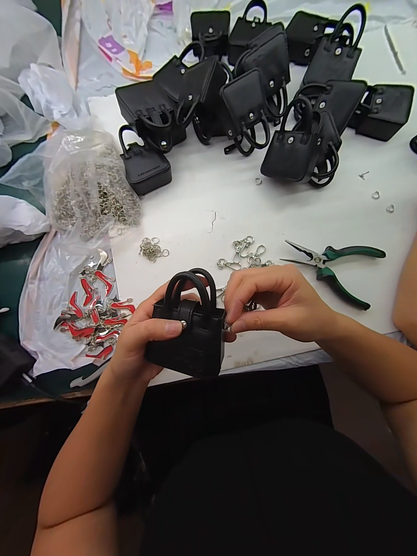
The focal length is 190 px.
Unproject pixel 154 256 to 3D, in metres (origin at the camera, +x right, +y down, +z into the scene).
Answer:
(-0.094, -0.038, 0.333)

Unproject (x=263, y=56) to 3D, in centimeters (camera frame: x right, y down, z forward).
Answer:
(8.5, -34.2, 29.4)

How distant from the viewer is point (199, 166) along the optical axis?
1.160 feet

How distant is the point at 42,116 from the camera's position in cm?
35.4

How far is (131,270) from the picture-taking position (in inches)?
13.15

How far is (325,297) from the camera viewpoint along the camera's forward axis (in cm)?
32.0

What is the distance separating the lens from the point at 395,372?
0.24 meters

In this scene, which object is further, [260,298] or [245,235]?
[245,235]

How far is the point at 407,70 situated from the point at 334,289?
17.46 inches

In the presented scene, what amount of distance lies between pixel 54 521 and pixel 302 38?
793 mm

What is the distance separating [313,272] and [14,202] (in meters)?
0.52

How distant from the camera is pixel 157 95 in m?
0.30

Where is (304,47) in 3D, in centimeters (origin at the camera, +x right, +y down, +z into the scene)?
(17.5, -42.2, 34.8)

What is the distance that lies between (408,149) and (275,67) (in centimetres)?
27.1

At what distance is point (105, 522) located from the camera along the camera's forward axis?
221 mm

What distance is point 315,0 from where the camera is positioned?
37.2 cm

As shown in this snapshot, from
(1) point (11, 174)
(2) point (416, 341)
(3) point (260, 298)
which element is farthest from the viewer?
(1) point (11, 174)

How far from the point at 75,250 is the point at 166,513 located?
0.44m

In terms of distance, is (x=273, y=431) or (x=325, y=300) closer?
(x=325, y=300)

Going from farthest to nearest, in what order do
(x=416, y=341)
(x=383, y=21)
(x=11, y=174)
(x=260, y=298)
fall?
(x=383, y=21) > (x=11, y=174) > (x=416, y=341) > (x=260, y=298)

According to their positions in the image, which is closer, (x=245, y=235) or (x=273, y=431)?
(x=245, y=235)

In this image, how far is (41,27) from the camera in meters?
0.37

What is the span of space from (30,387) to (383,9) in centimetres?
94.9
